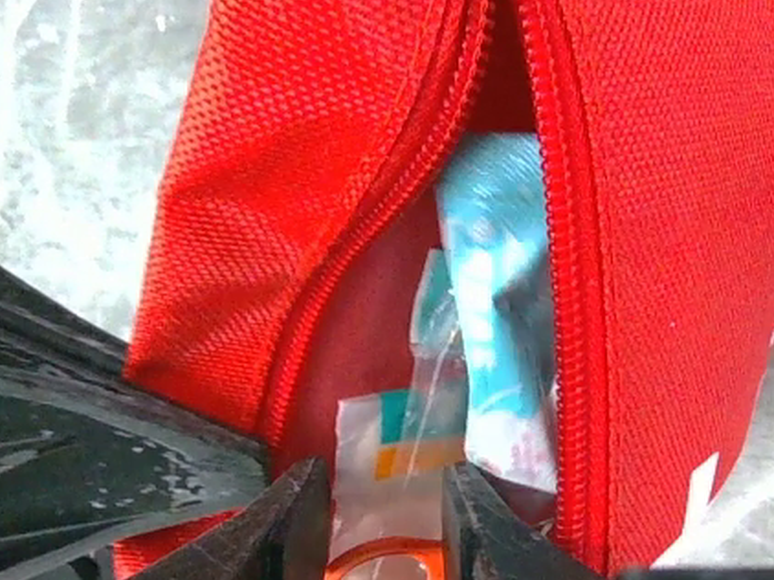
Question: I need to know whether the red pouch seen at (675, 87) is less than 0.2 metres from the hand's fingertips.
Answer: yes

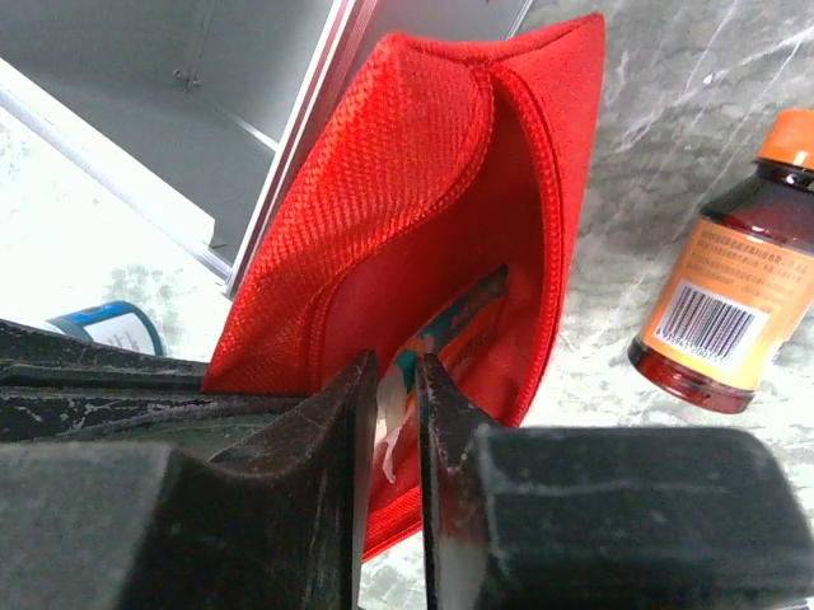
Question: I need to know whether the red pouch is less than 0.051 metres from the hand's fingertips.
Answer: no

